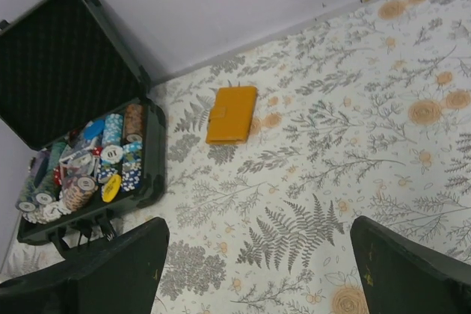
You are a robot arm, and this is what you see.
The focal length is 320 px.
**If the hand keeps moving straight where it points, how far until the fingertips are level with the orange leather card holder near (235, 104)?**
37.7 centimetres

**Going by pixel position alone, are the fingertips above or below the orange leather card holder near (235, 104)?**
below

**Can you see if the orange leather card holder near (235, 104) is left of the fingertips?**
yes

